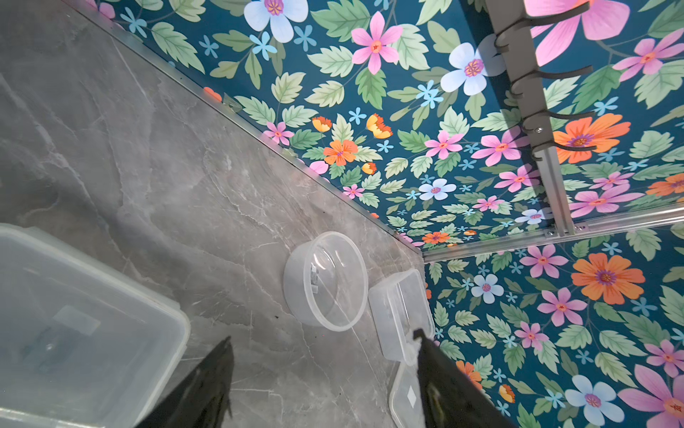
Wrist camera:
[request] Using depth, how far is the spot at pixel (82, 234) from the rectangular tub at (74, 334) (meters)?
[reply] 0.094 m
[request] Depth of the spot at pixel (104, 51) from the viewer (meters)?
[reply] 0.319 m
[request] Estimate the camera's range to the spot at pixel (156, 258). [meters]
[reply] 0.300 m
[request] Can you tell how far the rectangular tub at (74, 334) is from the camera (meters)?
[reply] 0.236 m
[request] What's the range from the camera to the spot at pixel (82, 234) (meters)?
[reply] 0.258 m
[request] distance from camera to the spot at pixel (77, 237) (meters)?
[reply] 0.255 m
